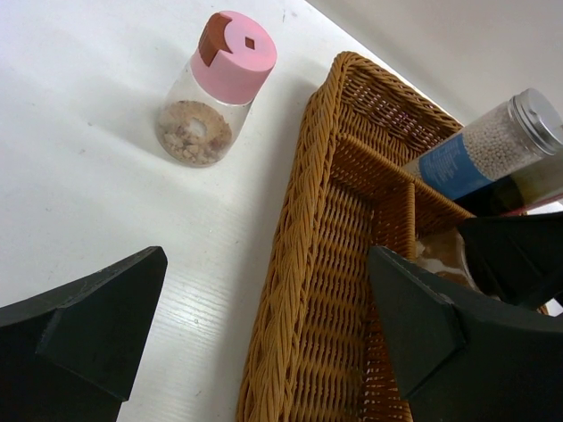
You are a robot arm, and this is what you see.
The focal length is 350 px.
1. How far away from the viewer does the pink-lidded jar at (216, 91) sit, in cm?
22.2
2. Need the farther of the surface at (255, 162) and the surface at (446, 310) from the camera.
surface at (255, 162)
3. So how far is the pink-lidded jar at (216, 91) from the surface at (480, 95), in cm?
51.1
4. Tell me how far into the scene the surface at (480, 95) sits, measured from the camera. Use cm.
56.4
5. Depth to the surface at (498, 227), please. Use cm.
23.8
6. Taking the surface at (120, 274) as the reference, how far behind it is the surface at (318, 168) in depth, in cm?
15.6
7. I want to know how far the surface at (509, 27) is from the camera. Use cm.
47.2
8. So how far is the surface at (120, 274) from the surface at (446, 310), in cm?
9.4
